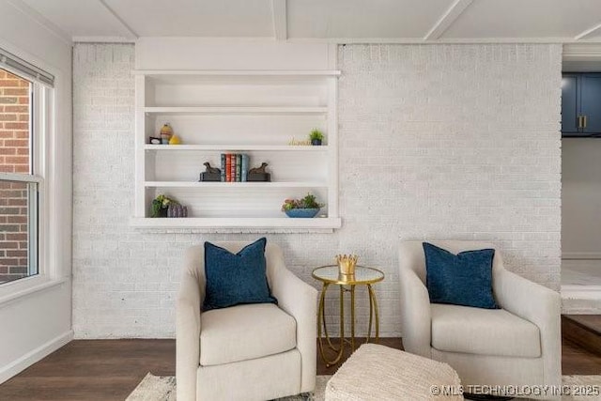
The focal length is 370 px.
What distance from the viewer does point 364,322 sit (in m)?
3.10

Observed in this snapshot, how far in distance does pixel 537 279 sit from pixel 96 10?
3946 millimetres

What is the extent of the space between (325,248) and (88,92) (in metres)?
2.32

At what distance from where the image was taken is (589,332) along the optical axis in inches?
110

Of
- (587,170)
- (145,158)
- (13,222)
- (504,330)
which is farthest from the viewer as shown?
(587,170)

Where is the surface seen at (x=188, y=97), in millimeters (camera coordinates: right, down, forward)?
(-973, -895, 3215)

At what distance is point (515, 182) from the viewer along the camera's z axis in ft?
10.0

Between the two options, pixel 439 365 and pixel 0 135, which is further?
pixel 0 135

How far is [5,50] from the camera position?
233 centimetres

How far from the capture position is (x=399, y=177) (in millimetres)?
3064

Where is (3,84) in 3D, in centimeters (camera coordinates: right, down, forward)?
(-196, -77, 245)

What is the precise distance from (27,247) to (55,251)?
188 millimetres

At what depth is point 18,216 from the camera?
259cm

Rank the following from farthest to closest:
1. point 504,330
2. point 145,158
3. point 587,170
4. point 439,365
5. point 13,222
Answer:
1. point 587,170
2. point 145,158
3. point 13,222
4. point 504,330
5. point 439,365

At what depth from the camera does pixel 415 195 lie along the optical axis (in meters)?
3.06

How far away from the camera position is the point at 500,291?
2.50 meters

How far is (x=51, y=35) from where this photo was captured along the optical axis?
2783 mm

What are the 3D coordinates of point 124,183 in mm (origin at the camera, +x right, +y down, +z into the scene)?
(-1445, -139, 3043)

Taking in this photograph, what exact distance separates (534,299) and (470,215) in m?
1.02

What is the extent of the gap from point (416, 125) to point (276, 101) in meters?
1.20

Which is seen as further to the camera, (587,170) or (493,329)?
(587,170)

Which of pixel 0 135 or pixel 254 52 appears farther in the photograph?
pixel 254 52

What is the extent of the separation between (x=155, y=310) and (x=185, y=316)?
134 centimetres
